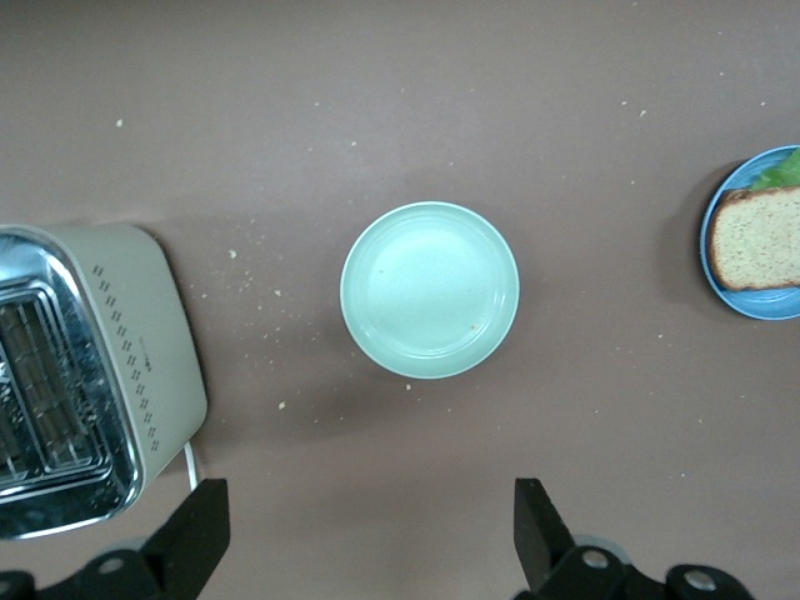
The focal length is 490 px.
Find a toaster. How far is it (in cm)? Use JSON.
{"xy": [75, 375], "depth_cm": 37.3}
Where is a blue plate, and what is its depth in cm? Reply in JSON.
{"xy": [753, 301], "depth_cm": 57.3}
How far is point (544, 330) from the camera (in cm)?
57.8
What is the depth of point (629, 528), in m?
0.631
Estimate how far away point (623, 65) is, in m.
0.530
